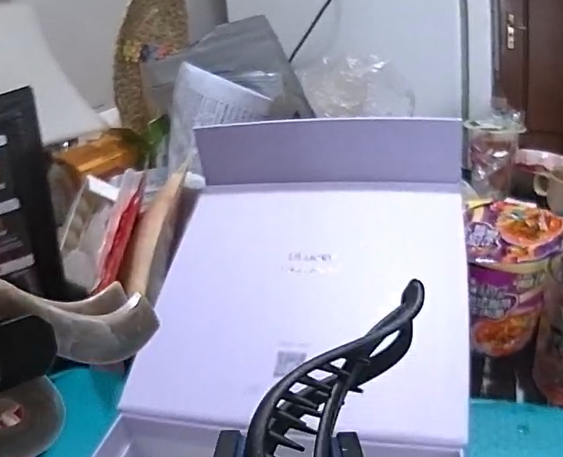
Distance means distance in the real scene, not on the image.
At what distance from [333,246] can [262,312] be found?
0.074 metres

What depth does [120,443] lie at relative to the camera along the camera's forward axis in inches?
11.85

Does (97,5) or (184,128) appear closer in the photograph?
(184,128)

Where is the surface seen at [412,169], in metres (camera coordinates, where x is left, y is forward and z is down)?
(-0.106, 0.401, -0.050)

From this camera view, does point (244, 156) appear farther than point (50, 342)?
Yes

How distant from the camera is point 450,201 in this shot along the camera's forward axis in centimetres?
38.2

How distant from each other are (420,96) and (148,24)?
0.520 meters

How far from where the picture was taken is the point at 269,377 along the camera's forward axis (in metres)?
0.303

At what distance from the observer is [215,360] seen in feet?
1.049

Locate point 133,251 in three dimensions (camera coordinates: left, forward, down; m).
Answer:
(0.124, 0.413, 0.017)

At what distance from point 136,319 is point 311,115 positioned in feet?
1.533

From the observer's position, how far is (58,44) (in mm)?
648

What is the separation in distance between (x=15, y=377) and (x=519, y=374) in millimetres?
401

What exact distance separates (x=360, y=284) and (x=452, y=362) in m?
0.085

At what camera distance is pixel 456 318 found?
307mm

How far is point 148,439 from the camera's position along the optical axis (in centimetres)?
30.8

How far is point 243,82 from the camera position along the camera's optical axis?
53.2 cm

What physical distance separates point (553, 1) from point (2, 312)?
152.28 inches

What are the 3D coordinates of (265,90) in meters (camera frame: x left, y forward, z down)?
(0.017, 0.527, -0.148)

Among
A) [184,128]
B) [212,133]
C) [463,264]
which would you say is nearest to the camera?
[463,264]

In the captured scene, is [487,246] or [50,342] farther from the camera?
[487,246]

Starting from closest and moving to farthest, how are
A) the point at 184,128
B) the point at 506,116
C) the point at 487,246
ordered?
the point at 487,246 < the point at 184,128 < the point at 506,116

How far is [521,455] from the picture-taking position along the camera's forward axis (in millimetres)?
291
